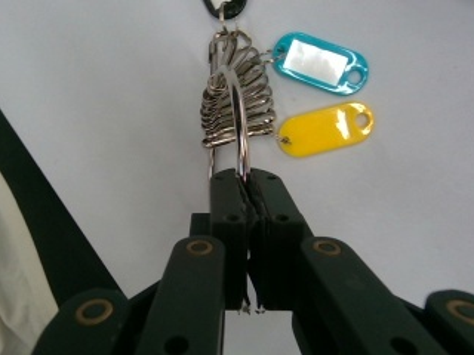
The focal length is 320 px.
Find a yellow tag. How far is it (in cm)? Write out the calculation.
Pixel: (325, 129)
Edge pixels: (280, 141), (373, 116)
Size in the image = √((373 - 280)² + (141 - 116)²) = 96 px
Physical size ≈ 4.7 cm
Distance = focal length · physical size / size in the image = 320 · 4.7 / 96 = 15.7 cm
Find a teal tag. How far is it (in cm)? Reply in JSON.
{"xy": [320, 62], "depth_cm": 16.0}
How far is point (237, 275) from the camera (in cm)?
8.1
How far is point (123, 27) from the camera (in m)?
0.178
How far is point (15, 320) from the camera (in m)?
0.313
